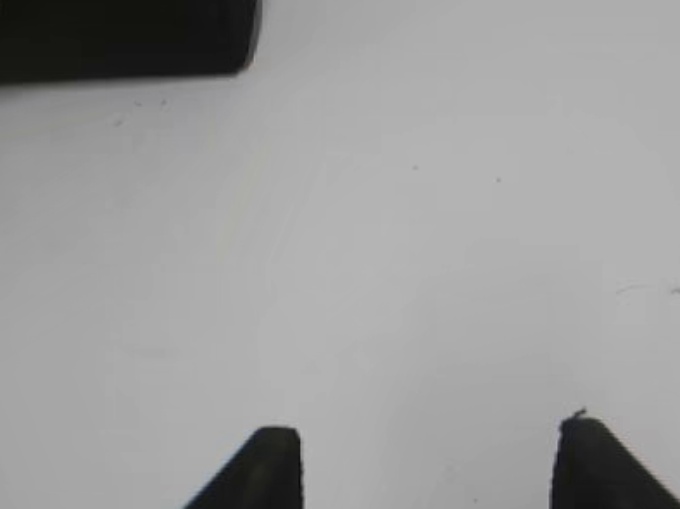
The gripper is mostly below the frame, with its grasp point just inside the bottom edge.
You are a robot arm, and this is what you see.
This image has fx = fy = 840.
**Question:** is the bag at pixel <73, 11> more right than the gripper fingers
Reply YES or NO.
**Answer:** NO

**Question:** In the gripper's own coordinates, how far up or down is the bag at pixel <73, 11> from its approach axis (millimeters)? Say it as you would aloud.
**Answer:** up thirty-five millimetres

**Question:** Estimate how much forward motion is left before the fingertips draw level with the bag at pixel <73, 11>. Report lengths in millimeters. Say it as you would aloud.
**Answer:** three hundred fifty-six millimetres

